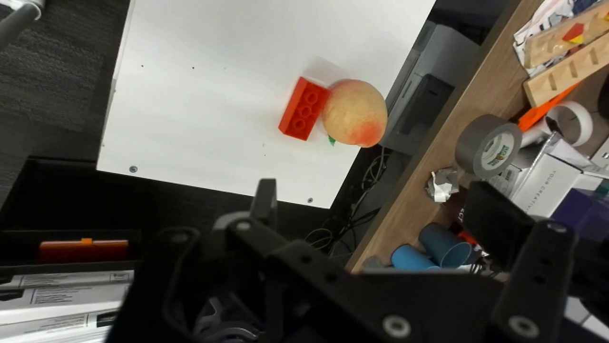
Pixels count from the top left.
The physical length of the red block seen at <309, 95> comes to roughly 6.4 centimetres.
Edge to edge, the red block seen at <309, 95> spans 3.7 centimetres.
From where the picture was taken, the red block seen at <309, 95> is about 38.8 centimetres away.
